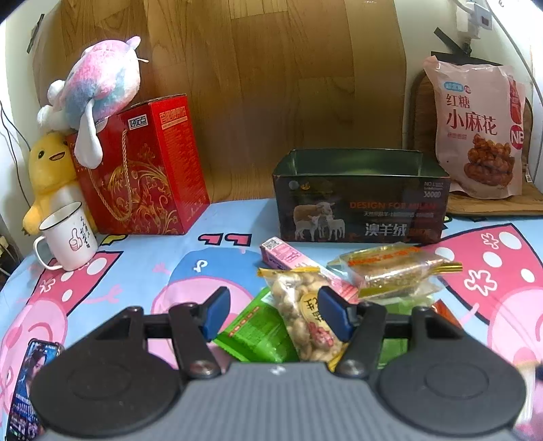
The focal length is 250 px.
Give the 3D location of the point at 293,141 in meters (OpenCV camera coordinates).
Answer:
(0.026, -0.152, 0.399)

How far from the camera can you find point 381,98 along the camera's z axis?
343 millimetres

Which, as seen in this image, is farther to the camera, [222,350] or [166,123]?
[166,123]

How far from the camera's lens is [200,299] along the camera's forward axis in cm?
24.0

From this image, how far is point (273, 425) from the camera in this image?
0.039m

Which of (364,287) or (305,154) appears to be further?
(305,154)

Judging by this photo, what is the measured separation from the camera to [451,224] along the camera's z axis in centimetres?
28.9

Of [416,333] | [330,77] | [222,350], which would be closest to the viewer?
[416,333]

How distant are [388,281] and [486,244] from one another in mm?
209

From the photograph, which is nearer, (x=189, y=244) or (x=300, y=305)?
(x=300, y=305)

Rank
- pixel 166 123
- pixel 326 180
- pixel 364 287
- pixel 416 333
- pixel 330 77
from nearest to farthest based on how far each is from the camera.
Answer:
pixel 416 333, pixel 364 287, pixel 326 180, pixel 166 123, pixel 330 77

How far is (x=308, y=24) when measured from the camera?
0.915 feet

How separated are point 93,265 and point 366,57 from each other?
523mm

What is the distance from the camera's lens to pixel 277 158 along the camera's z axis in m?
0.418

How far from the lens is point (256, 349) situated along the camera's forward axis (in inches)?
6.62

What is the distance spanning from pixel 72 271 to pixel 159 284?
190 mm

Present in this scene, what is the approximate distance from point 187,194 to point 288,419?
35.4cm

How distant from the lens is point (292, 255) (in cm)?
24.7

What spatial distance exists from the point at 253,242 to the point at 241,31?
0.321 meters

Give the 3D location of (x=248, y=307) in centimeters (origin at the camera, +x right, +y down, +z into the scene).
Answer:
(-2.5, 6.1, 20.3)

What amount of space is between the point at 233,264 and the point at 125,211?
0.213m

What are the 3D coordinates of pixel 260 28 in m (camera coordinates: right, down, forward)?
(-0.026, -0.308, 0.287)

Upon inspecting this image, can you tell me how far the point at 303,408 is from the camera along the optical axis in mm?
43
